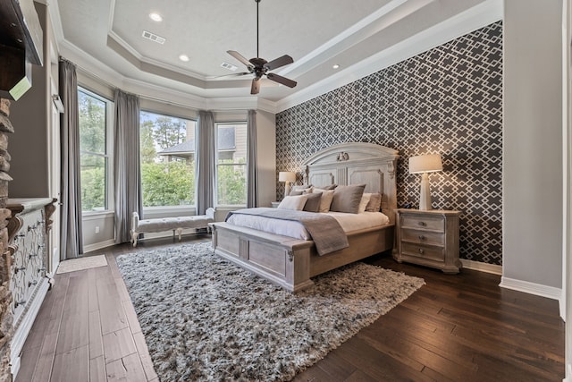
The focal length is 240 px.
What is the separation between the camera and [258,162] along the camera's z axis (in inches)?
235

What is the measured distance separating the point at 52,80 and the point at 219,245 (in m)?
3.02

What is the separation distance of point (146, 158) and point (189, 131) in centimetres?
120

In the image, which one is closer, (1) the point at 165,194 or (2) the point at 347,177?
(2) the point at 347,177

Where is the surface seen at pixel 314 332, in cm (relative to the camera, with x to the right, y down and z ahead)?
(20, 102, 174)

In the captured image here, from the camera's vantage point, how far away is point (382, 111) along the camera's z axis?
4.09 metres

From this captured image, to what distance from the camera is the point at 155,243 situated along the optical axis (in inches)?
180

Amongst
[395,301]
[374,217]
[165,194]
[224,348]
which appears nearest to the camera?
[224,348]

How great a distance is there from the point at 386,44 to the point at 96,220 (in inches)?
224

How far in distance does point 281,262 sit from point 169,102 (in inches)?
184

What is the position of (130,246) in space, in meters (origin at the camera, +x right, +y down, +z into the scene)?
(-2.82, 1.01, 4.39)

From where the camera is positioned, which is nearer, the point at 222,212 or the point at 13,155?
the point at 13,155

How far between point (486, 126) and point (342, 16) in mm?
2331

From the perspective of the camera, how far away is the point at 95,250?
13.7 ft

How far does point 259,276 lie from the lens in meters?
2.80

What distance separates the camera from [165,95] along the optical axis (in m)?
5.29

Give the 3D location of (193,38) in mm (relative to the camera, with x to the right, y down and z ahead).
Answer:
(-1452, -2398, 3789)

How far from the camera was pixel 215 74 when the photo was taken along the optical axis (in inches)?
203

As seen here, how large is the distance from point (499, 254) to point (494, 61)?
231 cm

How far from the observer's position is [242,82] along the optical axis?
5.23 m

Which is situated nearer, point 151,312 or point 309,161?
point 151,312

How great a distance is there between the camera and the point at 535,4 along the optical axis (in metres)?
2.39

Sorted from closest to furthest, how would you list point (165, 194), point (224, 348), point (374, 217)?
point (224, 348) < point (374, 217) < point (165, 194)
